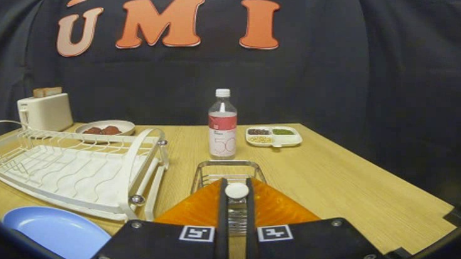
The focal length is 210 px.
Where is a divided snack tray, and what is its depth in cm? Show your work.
Position in the image: (273, 135)
Edges: (244, 137), (301, 137)
Apparent size = 301 - 244 = 57 px
Physical size ≈ 16.6 cm
Depth = focal length · physical size / apparent size = 210 · 16.6 / 57 = 61.2 cm
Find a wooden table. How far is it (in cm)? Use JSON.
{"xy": [350, 190], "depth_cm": 29.4}
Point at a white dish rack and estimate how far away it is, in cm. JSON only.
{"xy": [74, 168], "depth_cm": 30.9}
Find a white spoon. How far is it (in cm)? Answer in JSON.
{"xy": [236, 191], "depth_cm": 11.6}
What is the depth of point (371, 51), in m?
0.754
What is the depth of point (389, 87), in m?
0.681
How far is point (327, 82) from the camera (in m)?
0.801
